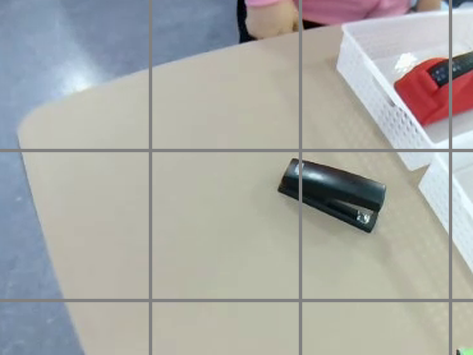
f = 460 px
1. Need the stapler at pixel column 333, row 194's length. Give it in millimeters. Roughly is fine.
112 millimetres
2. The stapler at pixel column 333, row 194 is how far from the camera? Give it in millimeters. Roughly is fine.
500 millimetres
